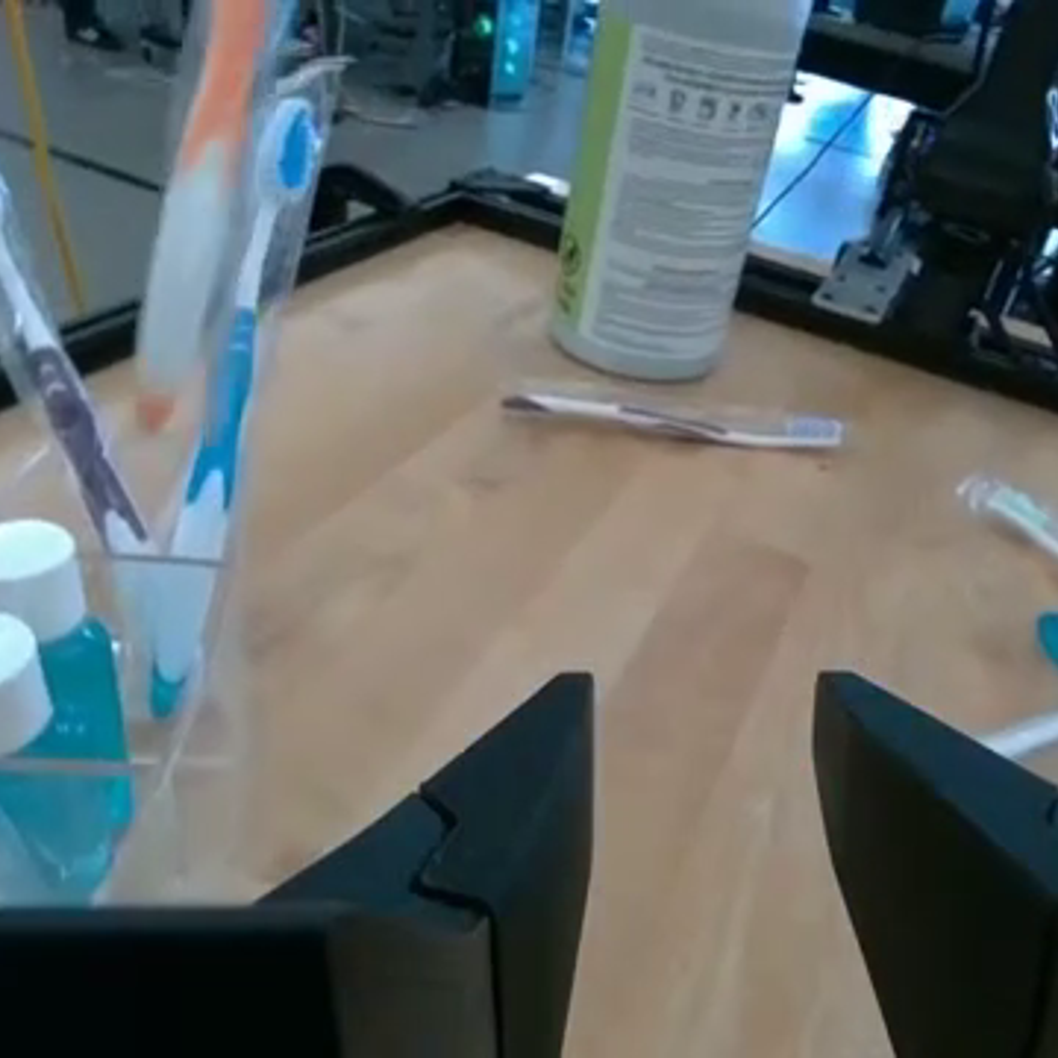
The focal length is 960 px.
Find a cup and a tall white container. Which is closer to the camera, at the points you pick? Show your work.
Cup: at (16, 692), depth ≈ 18.4 cm
Tall white container: at (677, 177), depth ≈ 49.2 cm
Comparison: 18.4 < 49.2
Answer: cup
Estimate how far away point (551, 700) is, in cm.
9.7
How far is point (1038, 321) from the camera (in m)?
0.666
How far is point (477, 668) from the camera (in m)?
0.341
